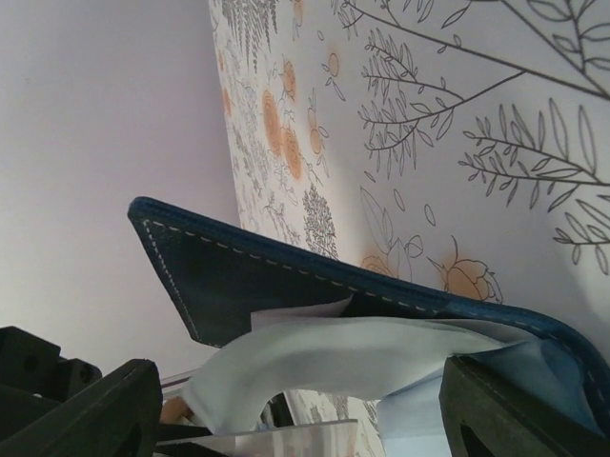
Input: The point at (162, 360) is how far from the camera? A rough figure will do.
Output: Looks like 76 cm.
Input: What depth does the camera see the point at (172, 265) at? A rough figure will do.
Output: I'd say 9 cm.
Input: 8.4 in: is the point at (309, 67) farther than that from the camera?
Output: no
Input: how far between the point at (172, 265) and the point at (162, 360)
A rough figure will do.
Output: 76 cm
